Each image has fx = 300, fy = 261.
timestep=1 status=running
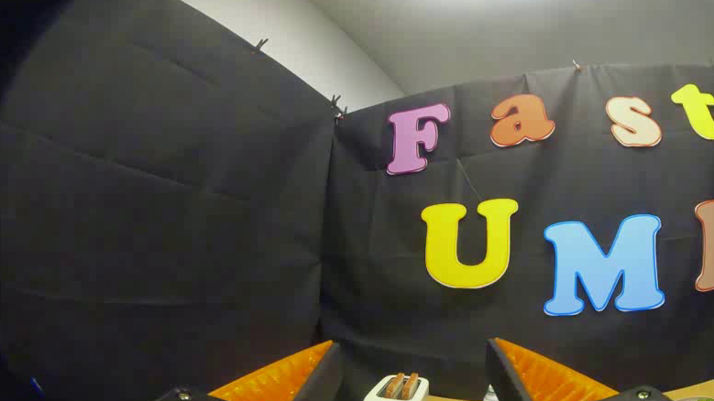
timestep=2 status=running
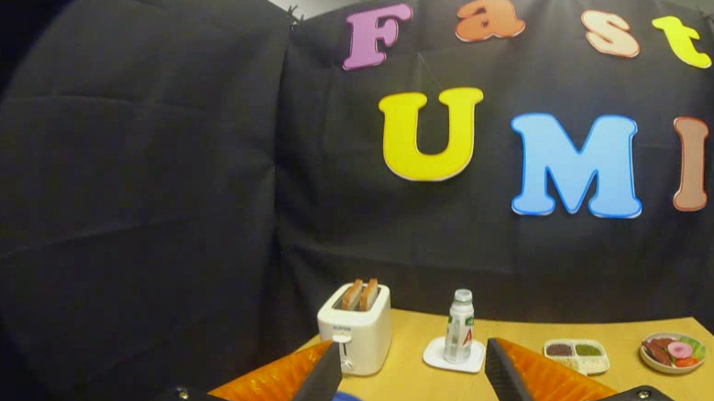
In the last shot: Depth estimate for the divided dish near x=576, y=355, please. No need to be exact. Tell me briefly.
Estimated at 435 mm.
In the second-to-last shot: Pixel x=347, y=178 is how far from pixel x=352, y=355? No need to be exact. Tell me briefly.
Looks like 759 mm.
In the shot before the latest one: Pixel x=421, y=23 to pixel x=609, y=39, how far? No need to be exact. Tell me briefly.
Looks like 1253 mm.
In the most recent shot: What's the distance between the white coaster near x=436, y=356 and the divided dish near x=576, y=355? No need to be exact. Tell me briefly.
Looks like 337 mm.
